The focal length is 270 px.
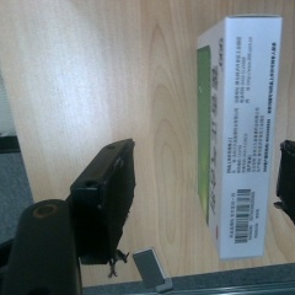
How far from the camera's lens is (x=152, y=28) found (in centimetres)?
21.2

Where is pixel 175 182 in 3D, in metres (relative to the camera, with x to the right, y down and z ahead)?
(0.027, 0.033, 0.252)

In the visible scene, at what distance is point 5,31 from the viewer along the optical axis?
0.715 feet

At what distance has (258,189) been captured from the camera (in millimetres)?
136

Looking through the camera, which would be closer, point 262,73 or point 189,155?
point 262,73

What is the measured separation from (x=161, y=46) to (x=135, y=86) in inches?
1.54

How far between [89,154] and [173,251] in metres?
0.132

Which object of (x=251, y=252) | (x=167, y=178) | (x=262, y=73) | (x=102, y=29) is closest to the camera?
(x=262, y=73)

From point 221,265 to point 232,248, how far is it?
0.153 meters

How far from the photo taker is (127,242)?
0.274 meters

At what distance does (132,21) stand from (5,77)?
0.111 metres

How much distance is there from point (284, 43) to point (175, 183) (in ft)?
0.511

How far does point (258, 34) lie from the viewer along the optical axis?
0.372 ft

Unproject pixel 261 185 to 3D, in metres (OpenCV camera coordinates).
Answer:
(0.060, 0.020, 0.135)

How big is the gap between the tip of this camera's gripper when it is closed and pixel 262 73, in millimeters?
52

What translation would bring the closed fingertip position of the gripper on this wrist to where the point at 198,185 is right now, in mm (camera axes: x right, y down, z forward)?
(26, 29, 137)

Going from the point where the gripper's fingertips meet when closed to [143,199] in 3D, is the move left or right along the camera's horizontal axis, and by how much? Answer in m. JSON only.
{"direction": "left", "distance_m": 0.026}

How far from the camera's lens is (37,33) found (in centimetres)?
21.7

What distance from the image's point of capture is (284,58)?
21.4 centimetres

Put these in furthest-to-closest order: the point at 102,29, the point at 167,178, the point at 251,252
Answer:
1. the point at 167,178
2. the point at 102,29
3. the point at 251,252

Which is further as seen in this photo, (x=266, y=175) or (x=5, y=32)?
(x=5, y=32)

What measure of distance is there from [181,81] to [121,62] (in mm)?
52

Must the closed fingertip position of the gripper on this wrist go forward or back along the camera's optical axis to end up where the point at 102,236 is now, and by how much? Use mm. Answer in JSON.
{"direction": "back", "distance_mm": 36}

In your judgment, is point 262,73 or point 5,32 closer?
point 262,73

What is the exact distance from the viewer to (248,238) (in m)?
0.145

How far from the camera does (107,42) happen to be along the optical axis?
0.713ft

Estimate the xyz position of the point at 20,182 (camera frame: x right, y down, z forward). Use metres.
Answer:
(-0.415, 0.116, 0.938)
